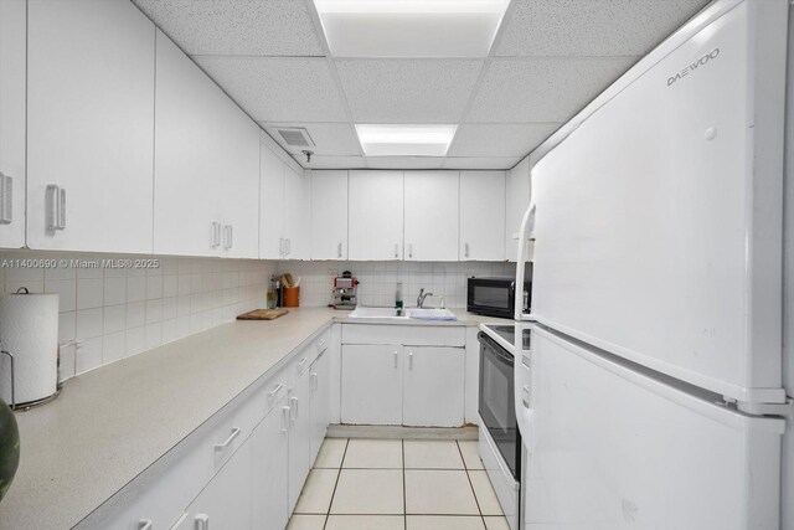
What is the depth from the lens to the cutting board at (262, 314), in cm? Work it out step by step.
Edges: (237, 315), (287, 314)
Actual span parallel to the image plane ≈ 36.3 cm
Span in pixels = √((287 − 237)² + (315 − 314)²) = 50 px
Focal length ≈ 330 px
Distance = focal length × actual span / span in pixels = 330 × 36.3 / 50 = 239.6 cm
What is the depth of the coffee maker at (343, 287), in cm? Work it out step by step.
Edges: (347, 270), (342, 309)
Actual span parallel to the image plane ≈ 37.0 cm
Span in pixels = √((347 − 342)² + (309 − 270)²) = 39 px
Distance = focal length × actual span / span in pixels = 330 × 37.0 / 39 = 313.1 cm
